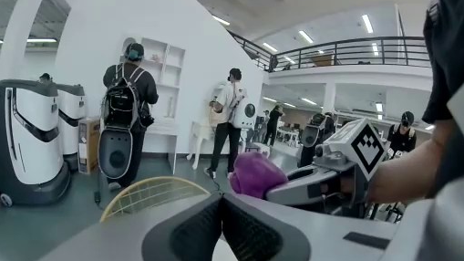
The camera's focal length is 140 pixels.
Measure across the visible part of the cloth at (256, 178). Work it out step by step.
Actual size: about 6.7 cm
Endpoints: (236, 158), (268, 191)
Size in pixels = sqrt((268 - 236)^2 + (191 - 158)^2) = 46 px
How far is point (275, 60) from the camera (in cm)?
484.1
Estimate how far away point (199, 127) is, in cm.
220.6
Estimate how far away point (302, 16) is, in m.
3.688
